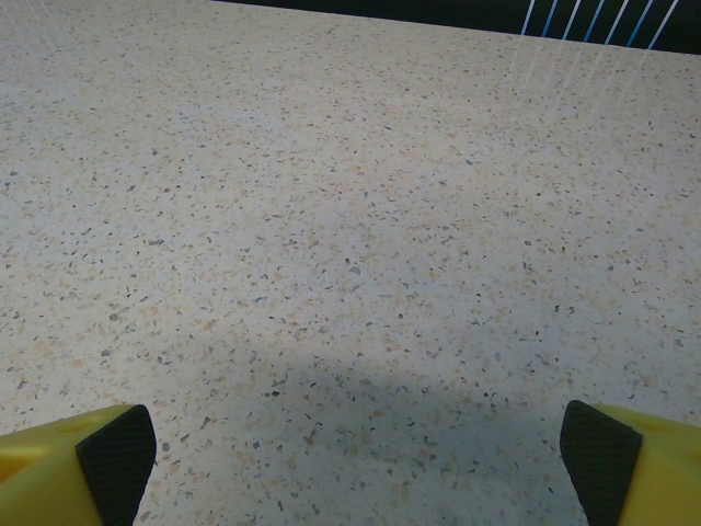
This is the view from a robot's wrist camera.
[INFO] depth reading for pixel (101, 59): 32 centimeters
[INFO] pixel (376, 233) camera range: 22 centimeters
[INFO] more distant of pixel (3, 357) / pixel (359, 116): pixel (359, 116)
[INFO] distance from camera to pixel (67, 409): 16 centimeters
